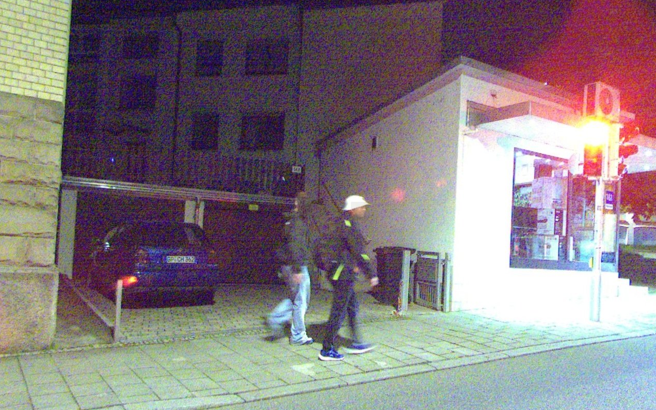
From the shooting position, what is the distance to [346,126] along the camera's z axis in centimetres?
1435

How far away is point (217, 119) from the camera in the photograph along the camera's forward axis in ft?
61.6

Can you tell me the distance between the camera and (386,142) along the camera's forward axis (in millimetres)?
11906

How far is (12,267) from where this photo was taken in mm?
5078

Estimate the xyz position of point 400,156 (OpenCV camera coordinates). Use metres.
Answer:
(1.53, -0.99, 11.17)

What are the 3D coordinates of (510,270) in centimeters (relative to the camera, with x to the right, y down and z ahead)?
(348, 121, 1006)

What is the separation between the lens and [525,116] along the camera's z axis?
890cm

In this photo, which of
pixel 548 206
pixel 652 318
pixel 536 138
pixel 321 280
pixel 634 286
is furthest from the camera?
pixel 634 286

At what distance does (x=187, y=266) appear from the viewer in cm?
805

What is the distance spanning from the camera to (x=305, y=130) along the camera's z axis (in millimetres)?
17686

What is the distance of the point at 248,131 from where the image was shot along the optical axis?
2005 centimetres

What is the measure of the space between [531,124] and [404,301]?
377 cm

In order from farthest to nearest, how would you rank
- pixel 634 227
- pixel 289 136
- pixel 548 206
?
pixel 634 227 → pixel 289 136 → pixel 548 206

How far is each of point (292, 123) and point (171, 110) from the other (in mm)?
4756

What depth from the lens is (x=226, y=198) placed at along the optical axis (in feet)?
42.1

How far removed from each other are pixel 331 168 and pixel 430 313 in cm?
799

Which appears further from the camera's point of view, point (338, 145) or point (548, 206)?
point (338, 145)

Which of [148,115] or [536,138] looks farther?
[148,115]

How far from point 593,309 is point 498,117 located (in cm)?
354

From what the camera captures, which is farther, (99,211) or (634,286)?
(634,286)

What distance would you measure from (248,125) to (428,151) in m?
11.4

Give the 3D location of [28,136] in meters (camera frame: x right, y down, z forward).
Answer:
(-3.24, -0.72, 5.28)

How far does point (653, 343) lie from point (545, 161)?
4.96 metres
